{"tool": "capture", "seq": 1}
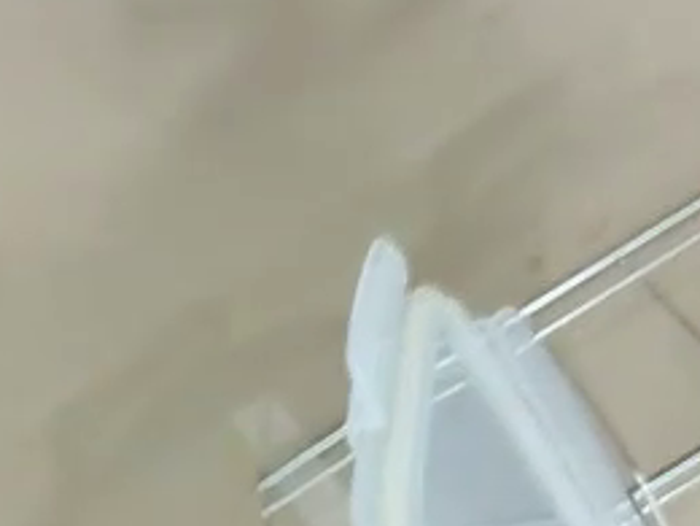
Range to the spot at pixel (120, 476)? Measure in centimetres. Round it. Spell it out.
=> thirty-four centimetres
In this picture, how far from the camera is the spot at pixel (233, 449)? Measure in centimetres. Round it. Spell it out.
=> thirty-four centimetres
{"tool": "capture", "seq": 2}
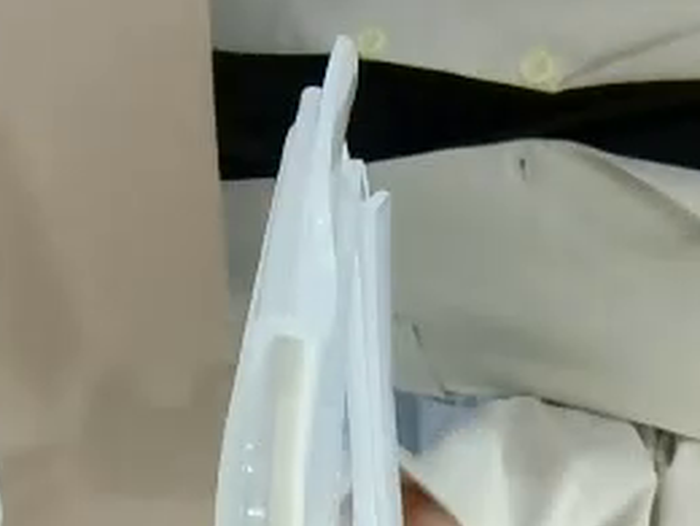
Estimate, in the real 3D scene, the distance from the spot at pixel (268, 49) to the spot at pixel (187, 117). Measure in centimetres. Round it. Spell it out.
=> nine centimetres
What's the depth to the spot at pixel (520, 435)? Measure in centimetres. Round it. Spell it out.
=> fifty-four centimetres
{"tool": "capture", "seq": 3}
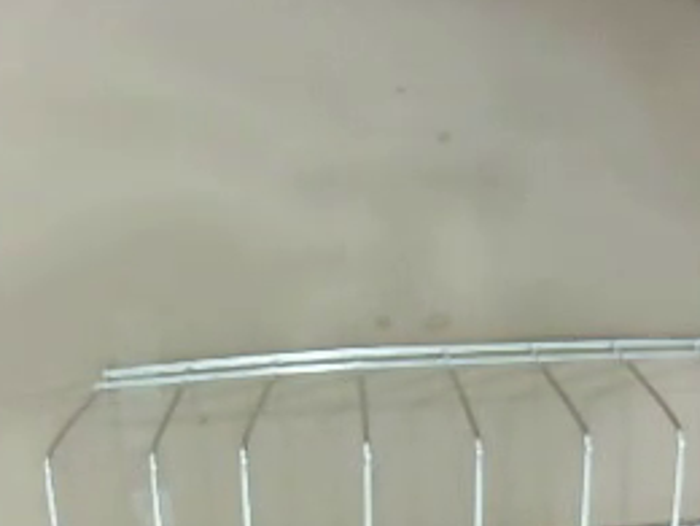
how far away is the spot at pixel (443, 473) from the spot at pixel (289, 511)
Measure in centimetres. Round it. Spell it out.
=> seven centimetres
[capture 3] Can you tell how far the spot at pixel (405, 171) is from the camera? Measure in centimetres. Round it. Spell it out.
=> forty-two centimetres
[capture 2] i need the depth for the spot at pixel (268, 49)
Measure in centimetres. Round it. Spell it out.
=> fifty-seven centimetres
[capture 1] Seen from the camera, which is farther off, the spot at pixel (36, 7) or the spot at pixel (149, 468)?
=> the spot at pixel (149, 468)
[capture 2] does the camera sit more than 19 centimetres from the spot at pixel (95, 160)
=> yes
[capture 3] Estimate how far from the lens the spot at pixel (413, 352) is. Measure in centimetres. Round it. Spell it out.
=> forty-two centimetres
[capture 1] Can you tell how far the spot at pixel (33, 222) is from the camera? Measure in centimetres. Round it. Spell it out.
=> thirty-one centimetres
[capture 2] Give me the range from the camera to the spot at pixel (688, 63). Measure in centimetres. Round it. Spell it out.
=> forty-seven centimetres
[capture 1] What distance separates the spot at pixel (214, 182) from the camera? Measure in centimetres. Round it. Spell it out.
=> thirty-one centimetres
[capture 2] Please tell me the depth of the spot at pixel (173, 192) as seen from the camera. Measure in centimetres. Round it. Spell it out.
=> fifty centimetres
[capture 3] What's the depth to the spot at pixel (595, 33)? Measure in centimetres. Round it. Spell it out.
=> forty-one centimetres
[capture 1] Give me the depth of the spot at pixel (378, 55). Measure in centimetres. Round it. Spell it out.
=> thirty centimetres
